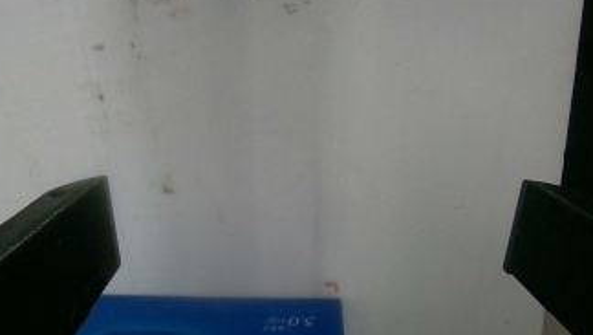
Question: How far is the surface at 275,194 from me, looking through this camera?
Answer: From where the picture was taken, the surface at 275,194 is about 27.1 cm away.

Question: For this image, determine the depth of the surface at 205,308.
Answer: Judging by eye, the surface at 205,308 is 27.8 cm from the camera.

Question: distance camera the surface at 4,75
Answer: Measured from the camera, the surface at 4,75 is 25.9 cm away.

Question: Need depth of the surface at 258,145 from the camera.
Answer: The surface at 258,145 is at a depth of 26.3 cm.

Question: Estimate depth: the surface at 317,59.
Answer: The estimated depth of the surface at 317,59 from the camera is 24.7 cm.

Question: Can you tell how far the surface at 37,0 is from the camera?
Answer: The camera sees the surface at 37,0 at a depth of 24.6 cm.

